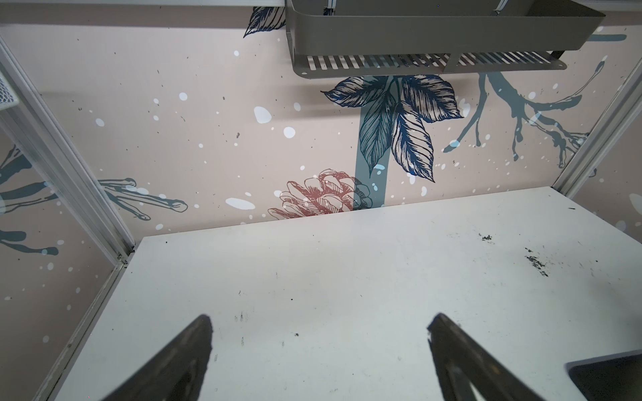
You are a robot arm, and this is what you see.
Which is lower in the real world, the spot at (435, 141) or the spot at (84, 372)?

the spot at (84, 372)

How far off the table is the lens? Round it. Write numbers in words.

thirty-eight centimetres

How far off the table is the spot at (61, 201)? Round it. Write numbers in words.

thirteen centimetres

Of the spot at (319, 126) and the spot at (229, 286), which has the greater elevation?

the spot at (319, 126)

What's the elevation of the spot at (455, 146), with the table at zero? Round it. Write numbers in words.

fourteen centimetres

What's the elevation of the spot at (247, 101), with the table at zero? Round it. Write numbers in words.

twenty-six centimetres

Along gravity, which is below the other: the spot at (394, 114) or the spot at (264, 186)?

the spot at (264, 186)

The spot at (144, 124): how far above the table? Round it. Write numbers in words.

twenty-three centimetres

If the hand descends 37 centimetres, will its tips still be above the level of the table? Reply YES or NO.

NO

